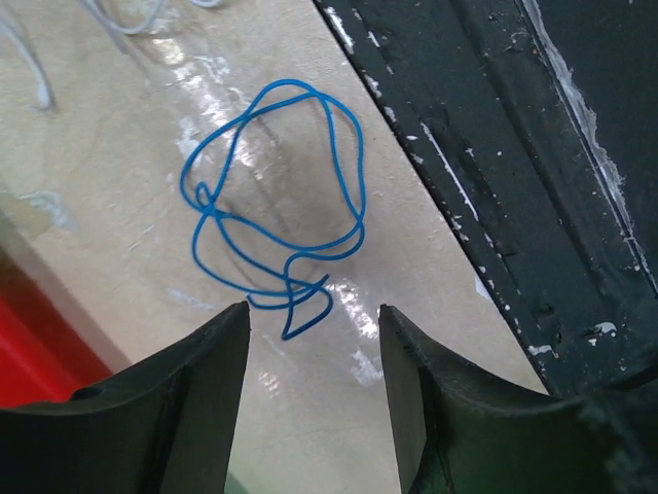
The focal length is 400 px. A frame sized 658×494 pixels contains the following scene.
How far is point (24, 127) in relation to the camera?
0.535 ft

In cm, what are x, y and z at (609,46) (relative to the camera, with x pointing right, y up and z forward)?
(10.1, 7.5, 14.7)

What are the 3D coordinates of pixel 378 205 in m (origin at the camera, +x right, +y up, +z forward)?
(0.019, 0.019, 0.173)

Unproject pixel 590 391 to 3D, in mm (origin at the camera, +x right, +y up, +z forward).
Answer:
(128, -71, 199)

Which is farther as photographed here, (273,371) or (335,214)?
(273,371)

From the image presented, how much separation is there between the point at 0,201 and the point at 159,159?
2.93 inches

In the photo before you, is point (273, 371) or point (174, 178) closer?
point (174, 178)

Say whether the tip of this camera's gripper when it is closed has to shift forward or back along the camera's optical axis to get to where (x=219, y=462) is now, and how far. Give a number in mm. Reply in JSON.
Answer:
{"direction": "back", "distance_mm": 39}

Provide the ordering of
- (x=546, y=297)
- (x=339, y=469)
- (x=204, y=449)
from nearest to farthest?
(x=204, y=449)
(x=546, y=297)
(x=339, y=469)

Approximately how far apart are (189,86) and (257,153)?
3.7cm

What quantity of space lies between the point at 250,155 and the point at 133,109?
0.050 m

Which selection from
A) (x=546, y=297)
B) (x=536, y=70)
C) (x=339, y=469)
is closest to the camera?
(x=536, y=70)

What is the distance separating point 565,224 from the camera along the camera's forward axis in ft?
0.563

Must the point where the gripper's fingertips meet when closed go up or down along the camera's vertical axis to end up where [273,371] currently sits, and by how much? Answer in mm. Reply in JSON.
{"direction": "down", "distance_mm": 36}

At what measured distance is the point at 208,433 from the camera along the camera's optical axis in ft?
0.326

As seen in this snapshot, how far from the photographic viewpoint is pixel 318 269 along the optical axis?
18.2 centimetres

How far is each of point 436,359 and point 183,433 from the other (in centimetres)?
5.8

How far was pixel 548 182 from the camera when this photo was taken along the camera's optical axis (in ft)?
0.544

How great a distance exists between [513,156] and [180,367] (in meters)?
0.146

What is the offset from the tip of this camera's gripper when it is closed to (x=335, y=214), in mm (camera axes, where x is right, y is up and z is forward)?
(8, 40, 26)

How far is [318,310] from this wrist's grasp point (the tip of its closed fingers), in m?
0.041

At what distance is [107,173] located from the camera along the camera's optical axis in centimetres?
16.9

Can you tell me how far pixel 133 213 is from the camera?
17.4 centimetres

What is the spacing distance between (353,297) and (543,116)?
10.9 centimetres

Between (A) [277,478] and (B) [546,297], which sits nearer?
(B) [546,297]

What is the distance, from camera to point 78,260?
0.181 meters

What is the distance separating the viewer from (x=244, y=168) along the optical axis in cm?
16.8
